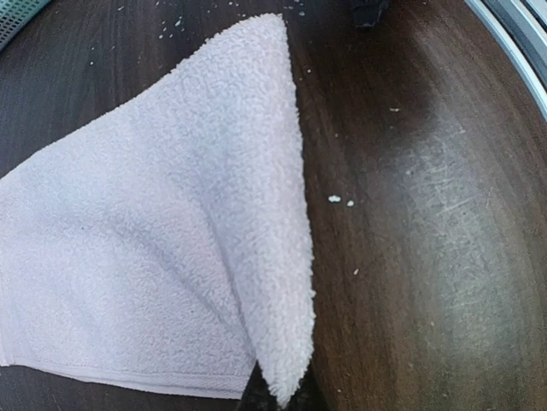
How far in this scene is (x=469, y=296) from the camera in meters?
0.100

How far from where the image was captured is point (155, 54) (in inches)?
6.52

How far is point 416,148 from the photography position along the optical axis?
0.381ft

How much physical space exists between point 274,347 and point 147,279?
8.4 cm

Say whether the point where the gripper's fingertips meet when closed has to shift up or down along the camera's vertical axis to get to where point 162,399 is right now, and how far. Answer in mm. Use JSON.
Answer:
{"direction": "down", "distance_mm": 45}

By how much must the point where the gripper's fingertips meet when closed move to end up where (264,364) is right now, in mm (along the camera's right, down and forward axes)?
(-6, -12, -21)

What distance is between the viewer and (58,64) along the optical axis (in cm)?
20.8

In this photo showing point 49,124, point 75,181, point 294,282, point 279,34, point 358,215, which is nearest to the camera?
point 294,282

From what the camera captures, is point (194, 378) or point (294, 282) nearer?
point (294, 282)

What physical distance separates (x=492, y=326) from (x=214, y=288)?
121 mm

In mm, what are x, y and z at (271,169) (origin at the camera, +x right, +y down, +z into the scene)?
(-3, -12, 80)

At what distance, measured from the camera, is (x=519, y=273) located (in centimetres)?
9.6

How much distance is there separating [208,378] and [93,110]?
19.3 cm

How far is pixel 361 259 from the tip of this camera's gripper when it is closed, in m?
0.052

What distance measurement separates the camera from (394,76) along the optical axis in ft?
0.406

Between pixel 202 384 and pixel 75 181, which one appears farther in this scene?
pixel 75 181

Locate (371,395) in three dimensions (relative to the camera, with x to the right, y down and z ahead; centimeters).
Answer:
(3.9, 7.7, 10.3)

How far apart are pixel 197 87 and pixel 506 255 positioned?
153mm

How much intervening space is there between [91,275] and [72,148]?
0.264ft

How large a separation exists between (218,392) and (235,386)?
0.036ft

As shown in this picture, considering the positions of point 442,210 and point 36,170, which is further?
point 36,170

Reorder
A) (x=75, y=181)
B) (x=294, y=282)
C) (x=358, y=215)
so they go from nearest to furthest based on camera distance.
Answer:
1. (x=294, y=282)
2. (x=358, y=215)
3. (x=75, y=181)

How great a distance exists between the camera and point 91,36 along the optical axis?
199mm

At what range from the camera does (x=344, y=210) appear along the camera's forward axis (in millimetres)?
119

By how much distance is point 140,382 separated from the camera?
0.122 meters

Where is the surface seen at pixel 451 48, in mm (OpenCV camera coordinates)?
(92, -89, 119)

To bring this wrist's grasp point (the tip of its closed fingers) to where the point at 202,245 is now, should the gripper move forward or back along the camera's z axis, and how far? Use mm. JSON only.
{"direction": "forward", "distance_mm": 21}
